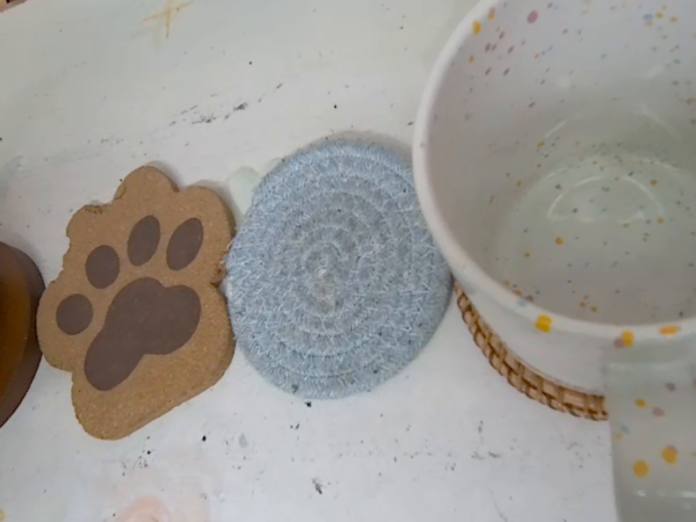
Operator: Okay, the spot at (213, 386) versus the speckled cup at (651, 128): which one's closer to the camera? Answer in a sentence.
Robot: Looking at the spot at (213, 386) and the speckled cup at (651, 128), the camera sits closer to the speckled cup at (651, 128).
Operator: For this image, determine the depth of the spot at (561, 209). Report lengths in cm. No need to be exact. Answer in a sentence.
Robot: The camera sees the spot at (561, 209) at a depth of 21 centimetres.
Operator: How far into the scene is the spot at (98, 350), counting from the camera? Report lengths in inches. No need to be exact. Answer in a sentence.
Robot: From the viewpoint of this photo, the spot at (98, 350) is 11 inches away.
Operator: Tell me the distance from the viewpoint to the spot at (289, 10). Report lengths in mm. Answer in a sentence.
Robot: The camera sees the spot at (289, 10) at a depth of 315 millimetres.
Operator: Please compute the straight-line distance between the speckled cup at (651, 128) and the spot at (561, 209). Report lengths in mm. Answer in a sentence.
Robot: The estimated distance from the spot at (561, 209) to the speckled cup at (651, 128) is 37 millimetres.
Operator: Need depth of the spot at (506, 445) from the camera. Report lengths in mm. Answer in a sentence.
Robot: The distance from the camera to the spot at (506, 445) is 207 millimetres.
